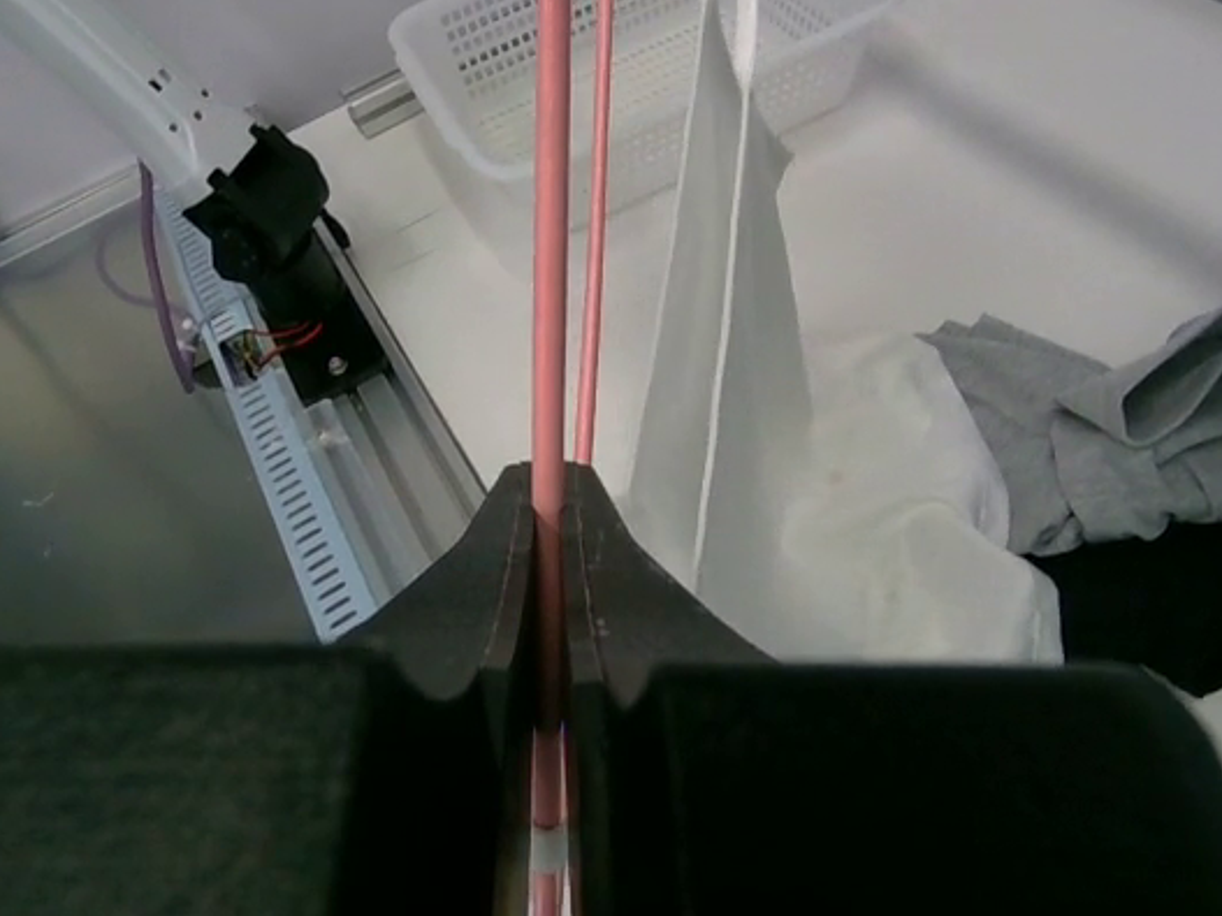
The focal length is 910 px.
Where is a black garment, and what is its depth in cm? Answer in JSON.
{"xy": [1181, 604], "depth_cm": 43.1}
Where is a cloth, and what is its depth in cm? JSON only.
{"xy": [1181, 434], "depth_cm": 41.8}
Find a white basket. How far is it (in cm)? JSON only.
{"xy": [464, 42], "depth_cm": 78.6}
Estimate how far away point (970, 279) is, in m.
0.608
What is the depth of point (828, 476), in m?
0.539
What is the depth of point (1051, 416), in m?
0.507
